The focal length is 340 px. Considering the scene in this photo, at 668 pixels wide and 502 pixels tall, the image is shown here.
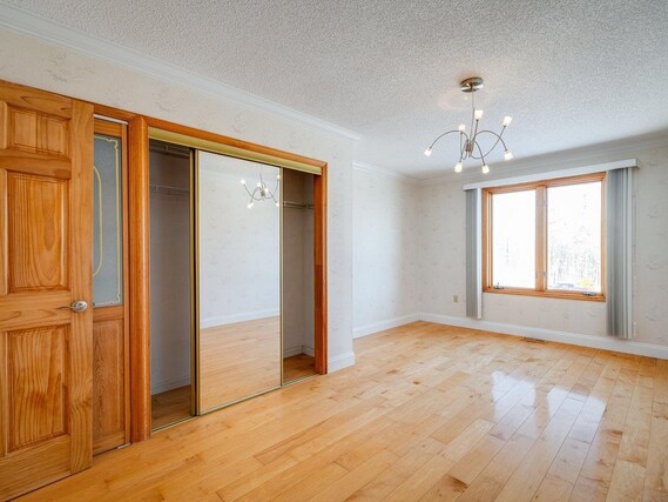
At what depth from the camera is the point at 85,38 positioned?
6.89 feet

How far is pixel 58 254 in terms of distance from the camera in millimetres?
1968

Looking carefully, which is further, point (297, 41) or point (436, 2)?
point (297, 41)

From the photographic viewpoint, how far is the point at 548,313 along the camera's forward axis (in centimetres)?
483

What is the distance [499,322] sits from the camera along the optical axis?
17.5 ft

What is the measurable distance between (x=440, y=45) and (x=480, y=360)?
337 centimetres

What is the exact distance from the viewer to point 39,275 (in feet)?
6.28

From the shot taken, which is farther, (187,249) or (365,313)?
(365,313)

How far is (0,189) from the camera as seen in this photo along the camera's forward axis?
5.84 ft

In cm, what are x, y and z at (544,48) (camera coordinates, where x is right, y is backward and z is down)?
(136, -217, -131)

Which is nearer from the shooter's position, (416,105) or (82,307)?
(82,307)

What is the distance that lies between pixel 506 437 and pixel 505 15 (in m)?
2.68

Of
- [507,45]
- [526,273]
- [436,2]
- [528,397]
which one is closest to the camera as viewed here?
[436,2]

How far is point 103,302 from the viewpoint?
223 centimetres

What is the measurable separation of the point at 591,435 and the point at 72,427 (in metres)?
3.38

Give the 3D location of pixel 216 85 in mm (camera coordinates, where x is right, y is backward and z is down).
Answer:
(-926, -2694, -1310)

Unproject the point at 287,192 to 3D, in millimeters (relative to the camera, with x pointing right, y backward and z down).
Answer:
(-511, -3718, -643)

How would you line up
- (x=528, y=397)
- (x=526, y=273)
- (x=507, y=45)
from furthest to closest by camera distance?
1. (x=526, y=273)
2. (x=528, y=397)
3. (x=507, y=45)

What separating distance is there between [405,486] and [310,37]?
272 centimetres

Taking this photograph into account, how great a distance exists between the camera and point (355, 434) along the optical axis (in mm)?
2425

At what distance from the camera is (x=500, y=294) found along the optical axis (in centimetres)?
534

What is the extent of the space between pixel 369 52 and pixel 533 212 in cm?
402

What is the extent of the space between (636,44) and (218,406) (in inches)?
156
